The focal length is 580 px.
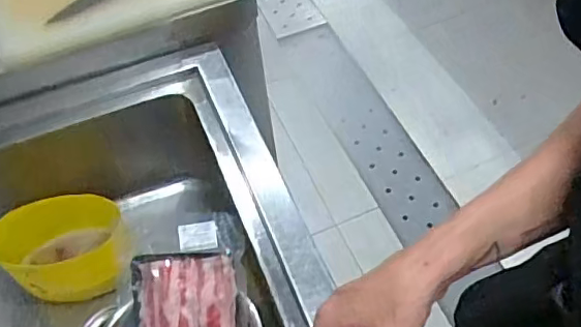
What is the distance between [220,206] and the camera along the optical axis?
3.718 ft

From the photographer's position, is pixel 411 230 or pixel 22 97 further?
pixel 411 230

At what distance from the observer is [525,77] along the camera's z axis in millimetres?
1875

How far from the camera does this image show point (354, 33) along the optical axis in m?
2.060

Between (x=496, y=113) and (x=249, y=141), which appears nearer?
(x=249, y=141)

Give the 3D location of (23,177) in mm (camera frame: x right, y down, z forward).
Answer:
(-448, 21, 987)

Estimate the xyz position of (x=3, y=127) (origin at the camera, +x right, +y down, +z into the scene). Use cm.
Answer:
(-45.2, -5.9, 92.2)

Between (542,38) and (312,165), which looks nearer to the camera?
(312,165)

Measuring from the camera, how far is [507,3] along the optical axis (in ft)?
6.646

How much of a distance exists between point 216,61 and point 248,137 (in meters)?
0.166

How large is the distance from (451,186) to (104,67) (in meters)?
1.052

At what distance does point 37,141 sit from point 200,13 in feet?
1.089

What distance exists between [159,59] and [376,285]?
2.122 ft

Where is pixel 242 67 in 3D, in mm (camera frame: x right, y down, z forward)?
(-82, -166, 986)

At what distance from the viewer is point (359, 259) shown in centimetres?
159.6

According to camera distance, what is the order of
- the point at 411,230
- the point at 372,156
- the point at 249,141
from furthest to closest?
the point at 372,156
the point at 411,230
the point at 249,141

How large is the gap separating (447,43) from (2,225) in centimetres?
156.2

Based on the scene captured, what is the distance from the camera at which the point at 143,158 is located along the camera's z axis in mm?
1068

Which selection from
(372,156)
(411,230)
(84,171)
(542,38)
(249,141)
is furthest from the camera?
(542,38)

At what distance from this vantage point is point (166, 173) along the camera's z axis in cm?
111.7

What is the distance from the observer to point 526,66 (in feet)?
6.226

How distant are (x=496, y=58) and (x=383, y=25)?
419 mm

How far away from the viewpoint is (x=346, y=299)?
461 mm
